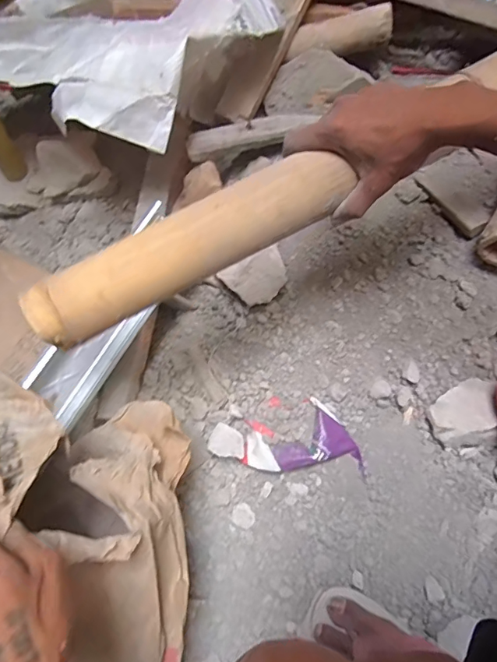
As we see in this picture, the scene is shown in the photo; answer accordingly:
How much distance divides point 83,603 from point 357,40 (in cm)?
82.6

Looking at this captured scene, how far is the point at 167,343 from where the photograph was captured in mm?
658

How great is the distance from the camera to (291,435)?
595mm

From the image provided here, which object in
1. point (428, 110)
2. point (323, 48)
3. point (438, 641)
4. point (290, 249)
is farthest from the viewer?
point (323, 48)

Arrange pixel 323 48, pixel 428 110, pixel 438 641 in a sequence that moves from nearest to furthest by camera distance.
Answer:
pixel 428 110 → pixel 438 641 → pixel 323 48

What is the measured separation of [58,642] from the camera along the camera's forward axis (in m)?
0.235

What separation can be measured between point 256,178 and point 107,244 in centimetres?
41.2

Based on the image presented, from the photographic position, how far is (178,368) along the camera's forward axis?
64.0 centimetres

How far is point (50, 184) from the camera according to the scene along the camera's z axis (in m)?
0.764

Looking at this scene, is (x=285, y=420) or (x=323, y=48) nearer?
(x=285, y=420)

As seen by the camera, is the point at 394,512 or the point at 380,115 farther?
the point at 394,512

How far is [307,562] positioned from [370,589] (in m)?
0.079

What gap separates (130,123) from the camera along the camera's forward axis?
0.568 m

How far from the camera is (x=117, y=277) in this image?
396mm

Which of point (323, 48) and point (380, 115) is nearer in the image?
point (380, 115)

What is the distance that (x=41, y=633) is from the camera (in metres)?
0.232

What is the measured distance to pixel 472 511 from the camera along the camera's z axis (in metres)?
0.580

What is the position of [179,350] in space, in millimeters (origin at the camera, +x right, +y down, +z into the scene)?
(-96, 28, 648)

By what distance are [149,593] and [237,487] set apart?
0.226m

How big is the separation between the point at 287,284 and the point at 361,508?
0.308 metres

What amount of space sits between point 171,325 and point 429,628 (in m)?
0.496

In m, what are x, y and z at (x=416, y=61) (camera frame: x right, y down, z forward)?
(0.311, -0.498, 0.860)

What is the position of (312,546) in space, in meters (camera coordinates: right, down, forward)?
(0.079, 0.264, 0.570)
